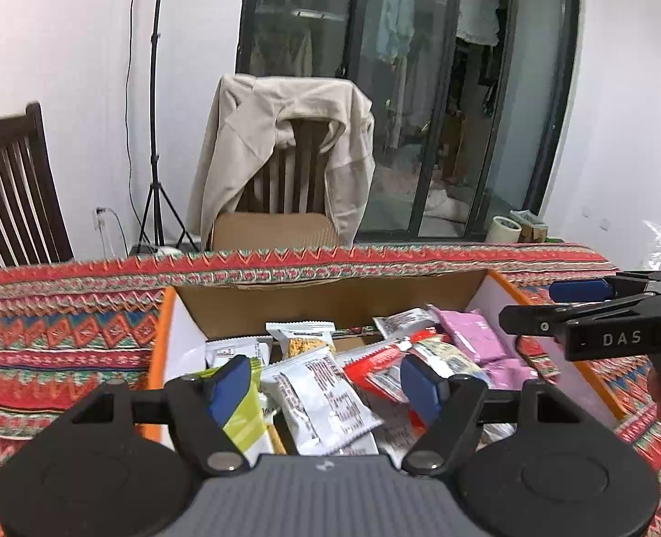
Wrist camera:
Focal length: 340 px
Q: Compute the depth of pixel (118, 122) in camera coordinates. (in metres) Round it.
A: 1.13 metres
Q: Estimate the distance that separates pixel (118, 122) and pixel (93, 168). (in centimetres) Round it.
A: 26 centimetres
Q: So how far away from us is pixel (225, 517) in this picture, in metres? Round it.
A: 0.04 metres
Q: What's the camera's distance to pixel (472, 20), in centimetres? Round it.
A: 206 centimetres
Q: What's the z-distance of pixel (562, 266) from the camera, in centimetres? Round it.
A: 55 centimetres
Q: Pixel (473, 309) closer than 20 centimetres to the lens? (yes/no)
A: no
